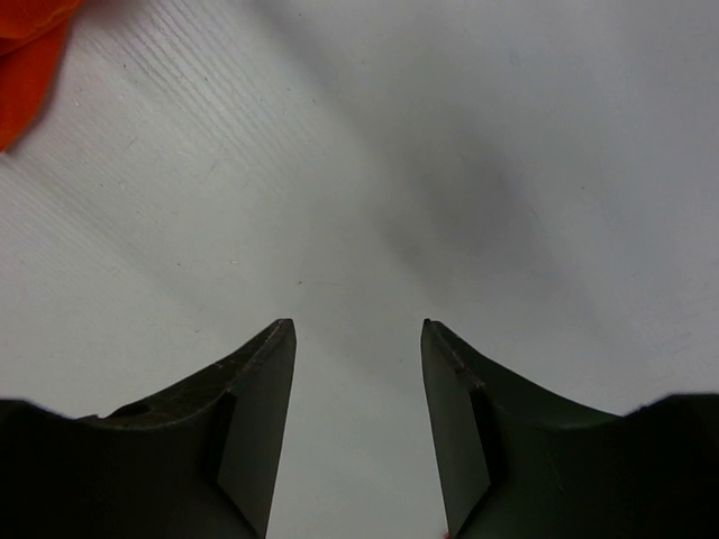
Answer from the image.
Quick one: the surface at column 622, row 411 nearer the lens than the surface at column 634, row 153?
No
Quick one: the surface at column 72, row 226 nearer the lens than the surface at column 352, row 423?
Yes
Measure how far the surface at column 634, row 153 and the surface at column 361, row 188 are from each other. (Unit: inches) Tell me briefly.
About 4.8in apart.
